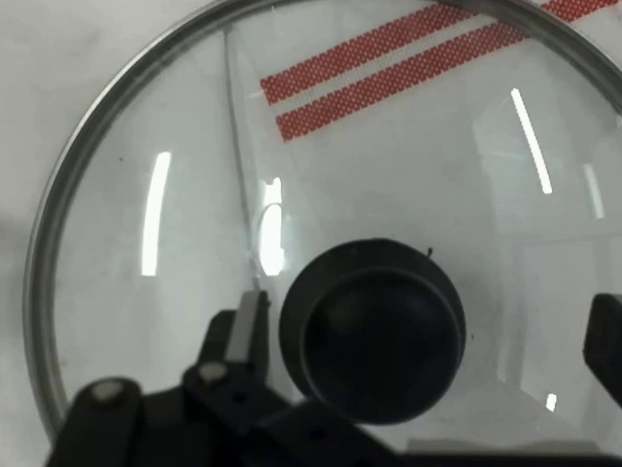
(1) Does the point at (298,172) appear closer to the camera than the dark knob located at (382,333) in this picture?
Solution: No.
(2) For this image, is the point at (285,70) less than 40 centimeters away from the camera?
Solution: Yes.
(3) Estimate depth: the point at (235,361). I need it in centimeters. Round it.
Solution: 12 centimeters.
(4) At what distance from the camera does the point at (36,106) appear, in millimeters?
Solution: 221 millimeters.
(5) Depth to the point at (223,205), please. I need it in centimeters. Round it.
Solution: 22 centimeters.
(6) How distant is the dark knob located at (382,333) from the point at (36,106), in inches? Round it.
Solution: 6 inches.
